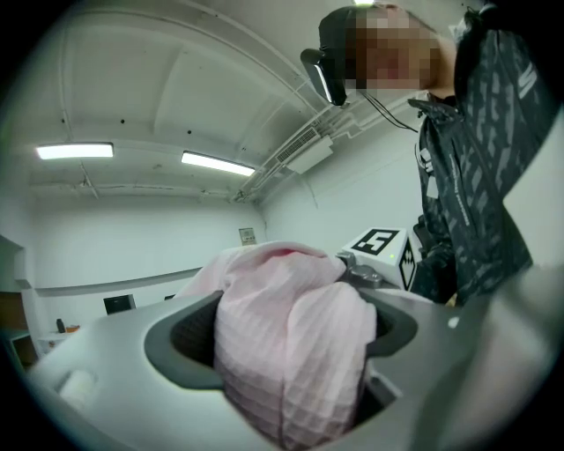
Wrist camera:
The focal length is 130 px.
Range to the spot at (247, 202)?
around 12.4 feet
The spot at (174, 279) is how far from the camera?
around 6.6 feet
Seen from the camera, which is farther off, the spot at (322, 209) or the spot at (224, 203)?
the spot at (224, 203)
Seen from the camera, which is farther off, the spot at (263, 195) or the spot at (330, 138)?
the spot at (263, 195)
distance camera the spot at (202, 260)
around 8.1 feet
